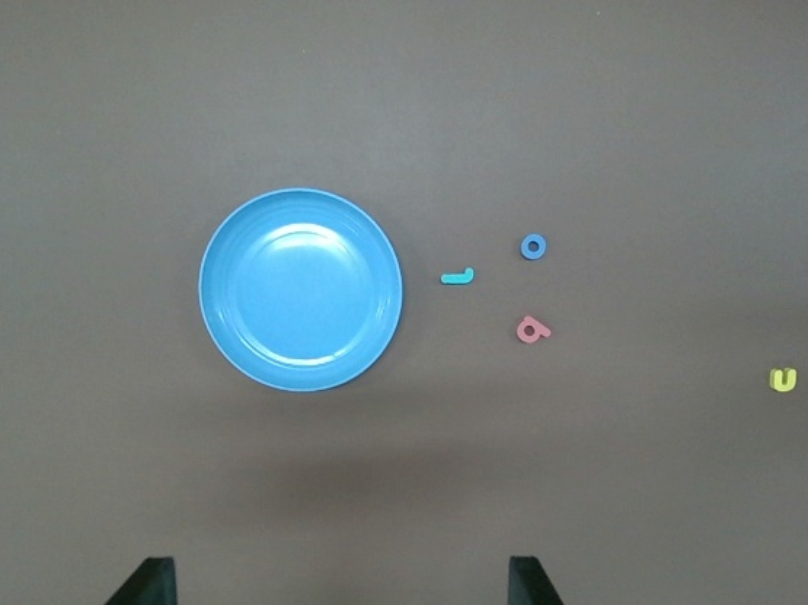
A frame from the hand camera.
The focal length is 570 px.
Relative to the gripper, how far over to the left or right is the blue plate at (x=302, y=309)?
left by 0.069 m
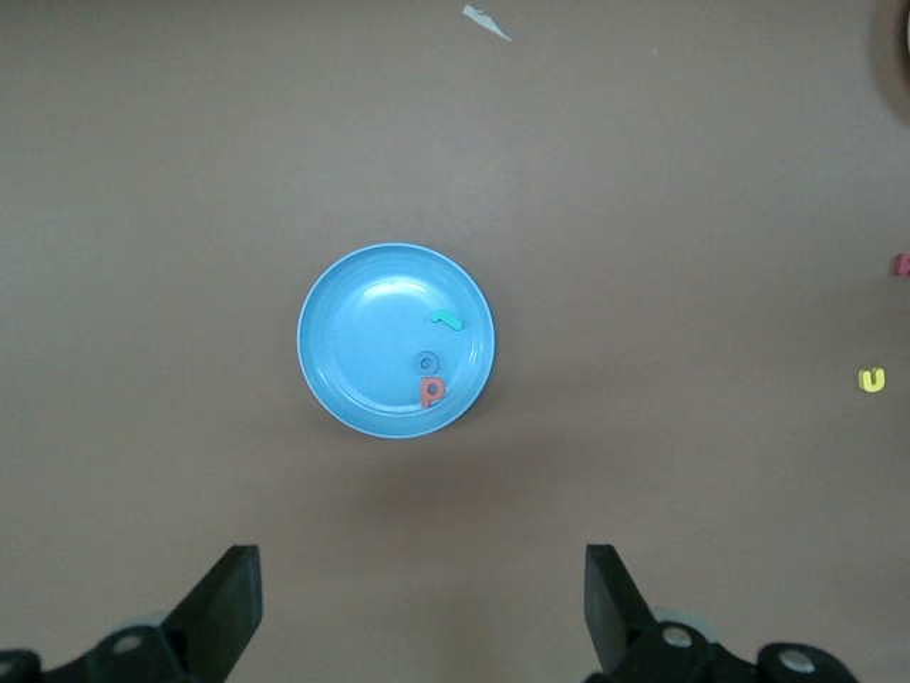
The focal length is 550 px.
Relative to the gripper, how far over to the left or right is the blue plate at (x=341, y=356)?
left by 0.112 m
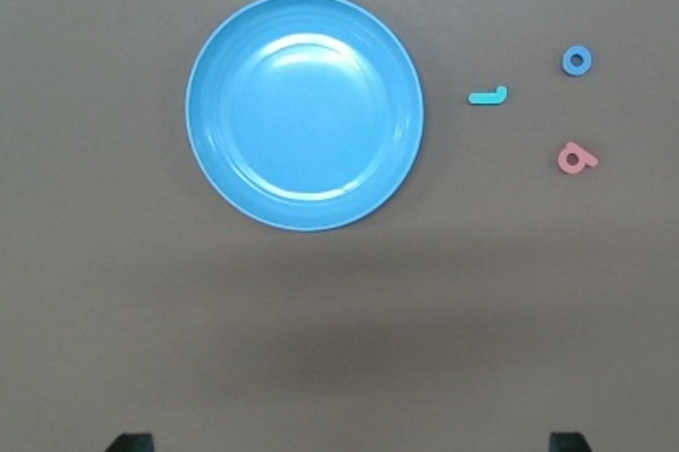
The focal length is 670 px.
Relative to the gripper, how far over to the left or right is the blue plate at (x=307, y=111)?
left by 0.067 m
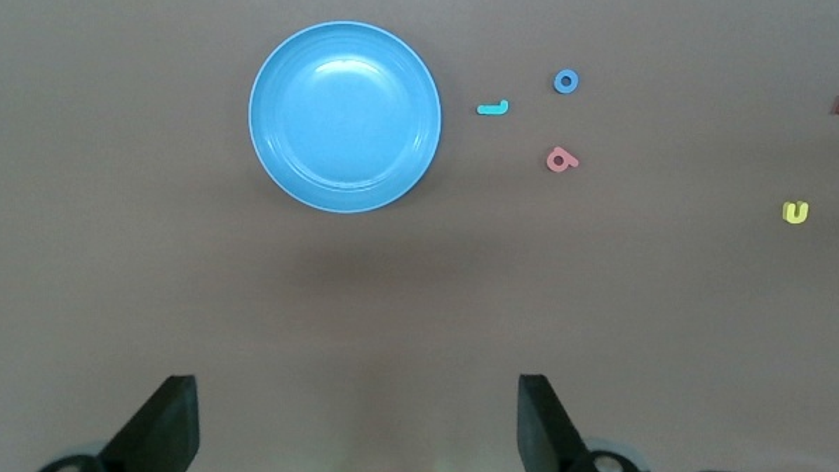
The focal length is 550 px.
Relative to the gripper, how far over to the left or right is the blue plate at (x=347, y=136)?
left by 0.041 m
